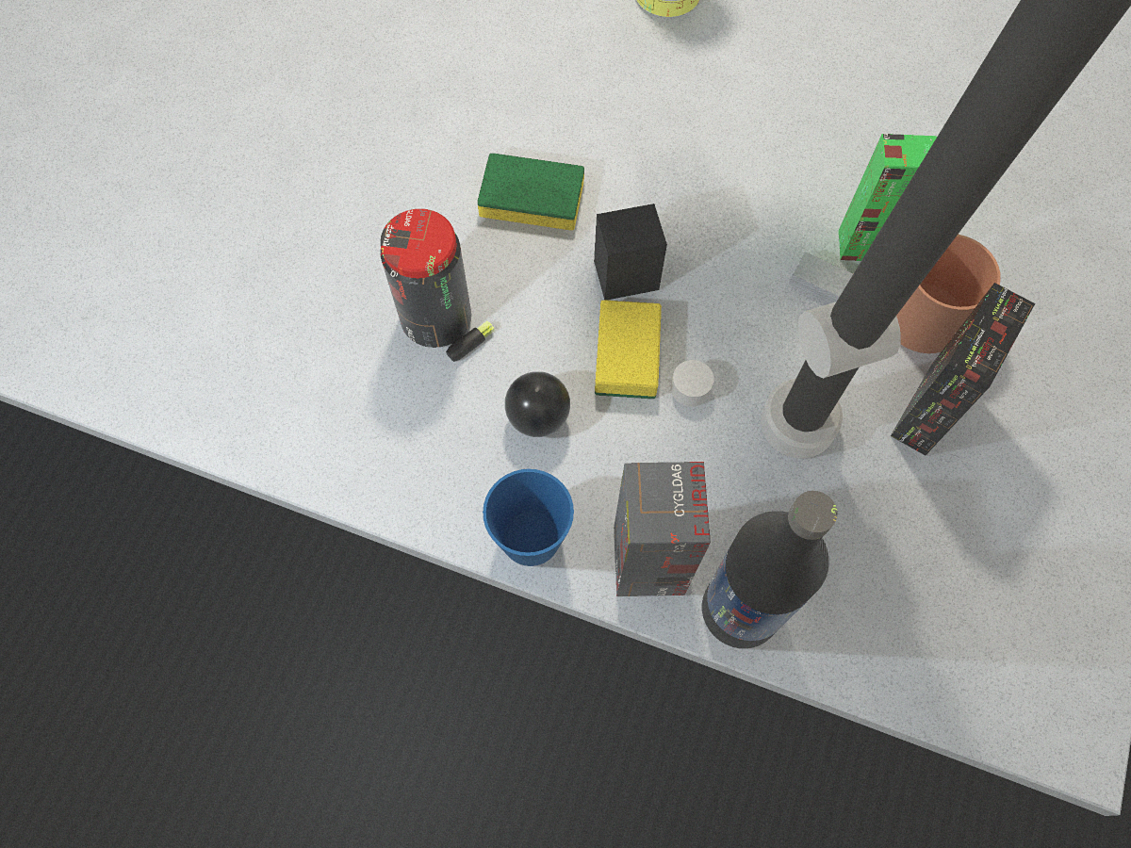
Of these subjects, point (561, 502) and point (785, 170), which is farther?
point (785, 170)

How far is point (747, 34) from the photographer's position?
1.233m

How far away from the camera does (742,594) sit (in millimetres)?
786

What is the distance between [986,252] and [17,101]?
112.4 centimetres

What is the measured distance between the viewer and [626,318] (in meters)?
1.038

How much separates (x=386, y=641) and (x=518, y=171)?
31.17 inches

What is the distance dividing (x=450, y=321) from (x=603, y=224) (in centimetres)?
18.7

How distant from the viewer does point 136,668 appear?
1526 mm

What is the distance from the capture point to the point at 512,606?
156.6 centimetres

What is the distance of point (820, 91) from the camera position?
47.15 inches

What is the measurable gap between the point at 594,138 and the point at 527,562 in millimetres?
529

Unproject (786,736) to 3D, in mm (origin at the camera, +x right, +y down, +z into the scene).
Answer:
(334, 473, 1490)

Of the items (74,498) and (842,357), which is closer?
(842,357)

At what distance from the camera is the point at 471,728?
4.895ft

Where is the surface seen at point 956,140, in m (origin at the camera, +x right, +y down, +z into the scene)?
(0.228, -0.165, 0.574)

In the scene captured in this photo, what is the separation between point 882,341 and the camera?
2.688ft

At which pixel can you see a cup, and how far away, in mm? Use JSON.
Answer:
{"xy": [528, 515], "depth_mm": 979}

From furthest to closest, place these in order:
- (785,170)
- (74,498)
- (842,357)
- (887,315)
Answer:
1. (74,498)
2. (785,170)
3. (842,357)
4. (887,315)

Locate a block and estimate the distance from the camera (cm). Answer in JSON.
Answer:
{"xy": [820, 278], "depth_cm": 107.1}
